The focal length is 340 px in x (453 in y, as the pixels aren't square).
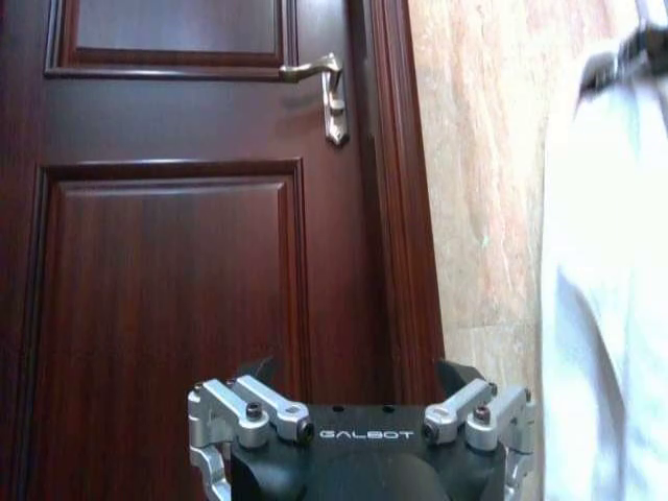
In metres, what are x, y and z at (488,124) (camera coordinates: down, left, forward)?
(-0.171, -0.262, 0.596)

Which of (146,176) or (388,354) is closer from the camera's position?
(388,354)

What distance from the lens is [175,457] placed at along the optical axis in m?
0.534

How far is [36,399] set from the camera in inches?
20.32

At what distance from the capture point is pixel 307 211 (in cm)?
62.6

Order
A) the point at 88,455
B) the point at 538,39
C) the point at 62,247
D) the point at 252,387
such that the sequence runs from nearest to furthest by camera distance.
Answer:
the point at 252,387
the point at 88,455
the point at 62,247
the point at 538,39

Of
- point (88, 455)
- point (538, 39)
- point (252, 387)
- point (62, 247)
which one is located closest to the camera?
point (252, 387)

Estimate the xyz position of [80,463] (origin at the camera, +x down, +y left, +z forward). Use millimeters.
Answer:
(235, 389, 512)

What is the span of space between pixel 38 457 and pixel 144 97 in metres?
0.460

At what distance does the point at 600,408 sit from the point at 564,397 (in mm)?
62

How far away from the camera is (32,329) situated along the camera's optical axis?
1.737 feet

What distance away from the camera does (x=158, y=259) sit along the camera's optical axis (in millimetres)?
574

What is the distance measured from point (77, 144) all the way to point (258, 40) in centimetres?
34.8

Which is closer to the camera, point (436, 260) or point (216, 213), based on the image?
point (436, 260)

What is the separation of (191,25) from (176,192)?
25.3cm

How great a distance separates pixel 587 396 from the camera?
1.764 ft

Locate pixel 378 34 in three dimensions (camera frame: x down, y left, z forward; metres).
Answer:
(-0.283, -0.067, 0.583)

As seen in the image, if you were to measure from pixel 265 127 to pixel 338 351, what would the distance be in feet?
1.103

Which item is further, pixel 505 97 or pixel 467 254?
pixel 505 97

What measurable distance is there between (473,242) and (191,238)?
0.473m

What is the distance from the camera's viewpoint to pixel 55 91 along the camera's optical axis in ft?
1.938

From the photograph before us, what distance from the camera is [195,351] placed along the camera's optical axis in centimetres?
56.1

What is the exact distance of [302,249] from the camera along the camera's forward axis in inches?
24.19
